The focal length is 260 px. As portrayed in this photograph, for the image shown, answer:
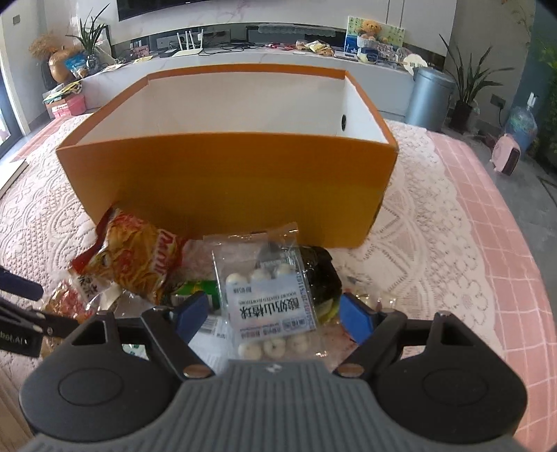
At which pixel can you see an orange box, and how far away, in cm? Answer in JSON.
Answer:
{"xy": [226, 174], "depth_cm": 18.7}

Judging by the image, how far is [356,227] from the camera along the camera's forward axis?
22.3 centimetres

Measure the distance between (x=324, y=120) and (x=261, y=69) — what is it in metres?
0.119

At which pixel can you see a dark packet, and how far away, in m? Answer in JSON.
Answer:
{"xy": [320, 275], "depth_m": 0.204}

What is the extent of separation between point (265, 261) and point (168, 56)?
1872 mm

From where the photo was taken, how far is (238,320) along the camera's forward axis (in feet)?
0.525

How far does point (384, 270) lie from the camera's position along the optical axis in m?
0.234

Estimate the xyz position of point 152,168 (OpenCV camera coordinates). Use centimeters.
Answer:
(-9.7, -5.2, 18.4)

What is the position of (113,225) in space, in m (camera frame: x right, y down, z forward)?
(-0.133, -0.007, 0.184)

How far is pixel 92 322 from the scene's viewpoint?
0.227ft

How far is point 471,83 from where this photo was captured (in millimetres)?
1171

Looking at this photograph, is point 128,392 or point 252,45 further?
point 252,45

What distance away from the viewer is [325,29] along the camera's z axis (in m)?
1.342

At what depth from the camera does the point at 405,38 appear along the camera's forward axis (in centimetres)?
123.5

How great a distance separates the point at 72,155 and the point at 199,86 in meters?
0.218

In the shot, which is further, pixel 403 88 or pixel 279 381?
pixel 403 88

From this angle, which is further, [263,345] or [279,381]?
[263,345]

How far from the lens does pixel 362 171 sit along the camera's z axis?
0.584ft

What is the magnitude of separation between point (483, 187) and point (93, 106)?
247.5 cm
